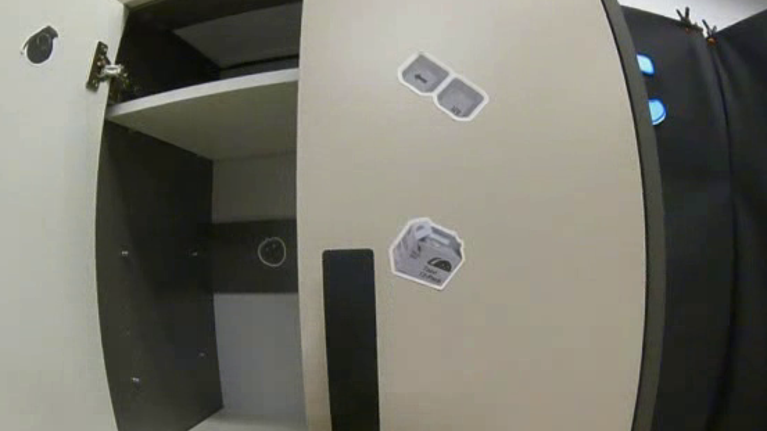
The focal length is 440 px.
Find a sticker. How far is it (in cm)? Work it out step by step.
Position in the image: (426, 251)
Opposite edges: (396, 238), (456, 269)
Size in the image = sqrt((456 - 396)**2 + (269 - 238)**2) = 68 px
Physical size ~ 4.5 cm
Depth = focal length * physical size / size in the image = 440 * 4.5 / 68 = 29.1 cm
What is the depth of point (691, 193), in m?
0.83
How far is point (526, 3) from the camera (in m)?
0.27
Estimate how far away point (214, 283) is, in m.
0.65
